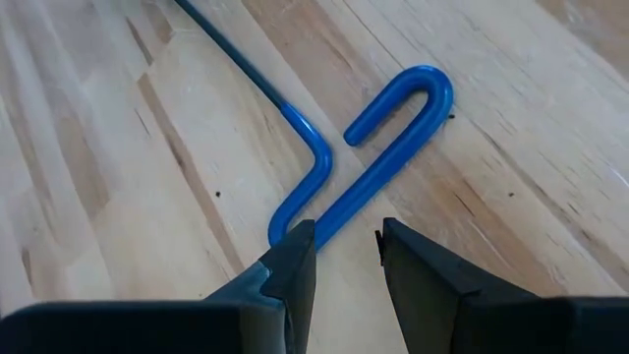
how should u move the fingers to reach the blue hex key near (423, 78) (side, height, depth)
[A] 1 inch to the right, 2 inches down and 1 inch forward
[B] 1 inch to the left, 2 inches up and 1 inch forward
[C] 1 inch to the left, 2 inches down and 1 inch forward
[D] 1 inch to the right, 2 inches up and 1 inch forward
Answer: [D] 1 inch to the right, 2 inches up and 1 inch forward
